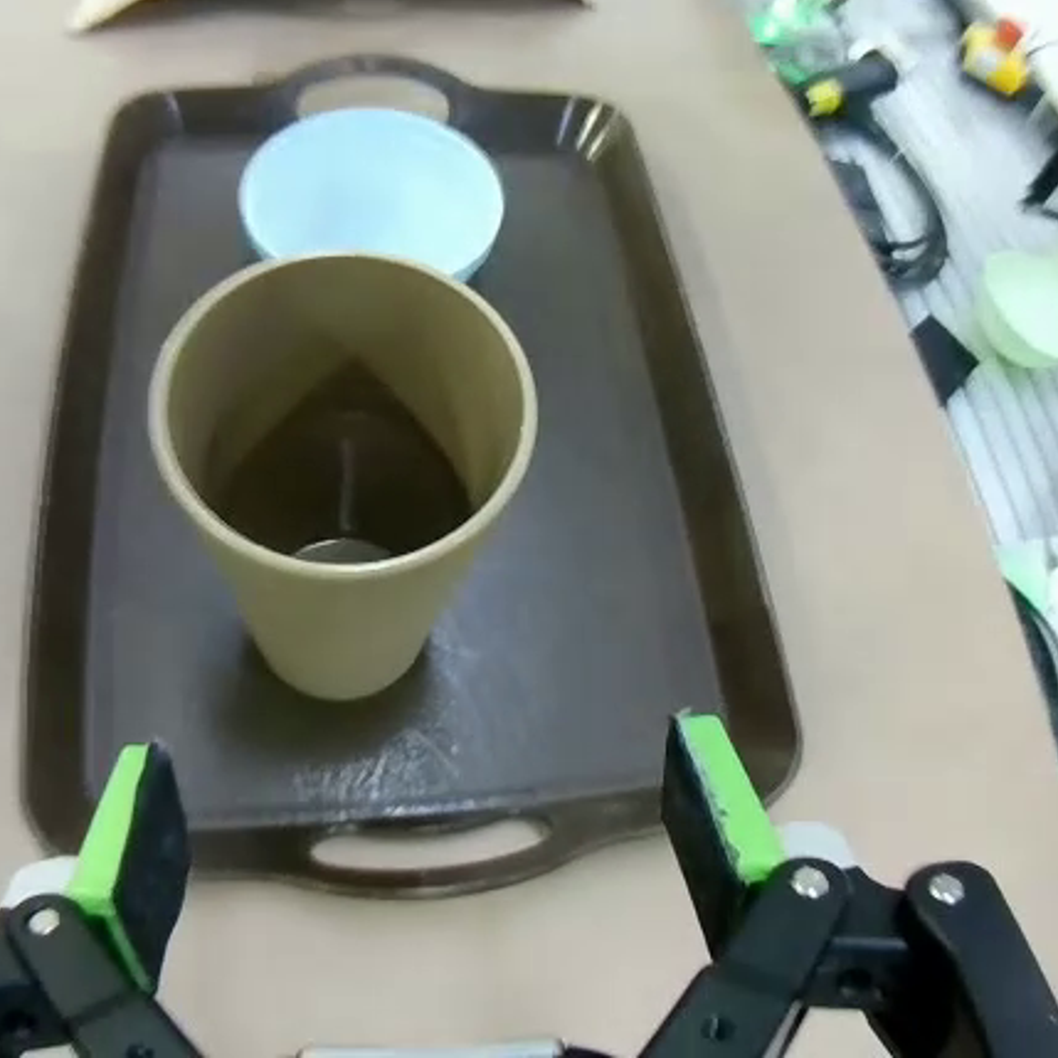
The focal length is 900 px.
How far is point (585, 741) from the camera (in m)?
0.332
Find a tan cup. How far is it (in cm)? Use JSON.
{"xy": [346, 398], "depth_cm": 26.7}
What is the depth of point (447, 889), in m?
0.262
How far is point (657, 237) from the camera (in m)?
0.435
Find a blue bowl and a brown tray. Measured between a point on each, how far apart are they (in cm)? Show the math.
Blue bowl: at (351, 181), depth ~ 37.7 cm
Brown tray: at (607, 612), depth ~ 35.9 cm
Difference in the image plane ~ 21.6 cm
Depth difference = 37.7 - 35.9 = 1.8 cm
Total distance = sqrt(difference in the image plane**2 + depth difference**2) = sqrt(21.6**2 + 1.8**2) = 21.7 cm
